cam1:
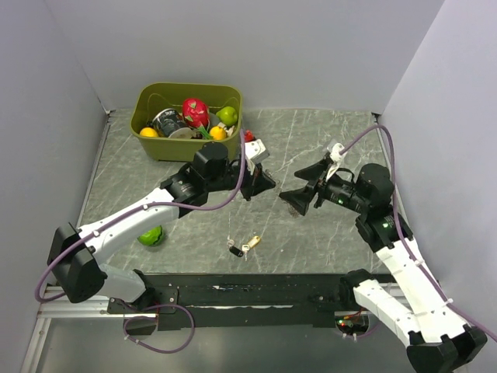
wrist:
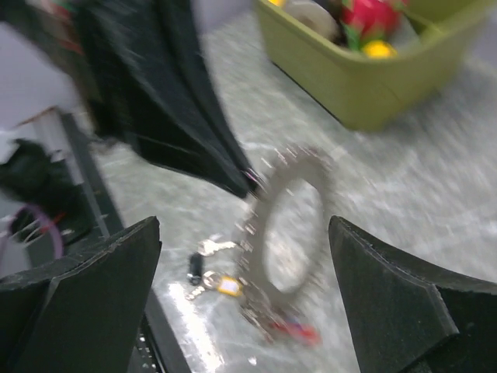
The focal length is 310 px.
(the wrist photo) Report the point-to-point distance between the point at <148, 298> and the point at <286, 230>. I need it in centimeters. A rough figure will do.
23 centimetres

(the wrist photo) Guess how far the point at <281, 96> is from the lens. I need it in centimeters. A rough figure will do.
61 centimetres

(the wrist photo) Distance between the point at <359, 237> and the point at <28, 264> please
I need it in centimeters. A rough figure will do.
59 centimetres

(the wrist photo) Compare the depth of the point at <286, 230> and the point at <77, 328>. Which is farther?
the point at <286, 230>

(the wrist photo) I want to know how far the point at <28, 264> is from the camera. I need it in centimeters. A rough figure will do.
51 centimetres

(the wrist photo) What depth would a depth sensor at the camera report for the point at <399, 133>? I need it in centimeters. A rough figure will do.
52 centimetres

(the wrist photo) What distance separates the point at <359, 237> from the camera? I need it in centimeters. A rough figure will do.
11 centimetres

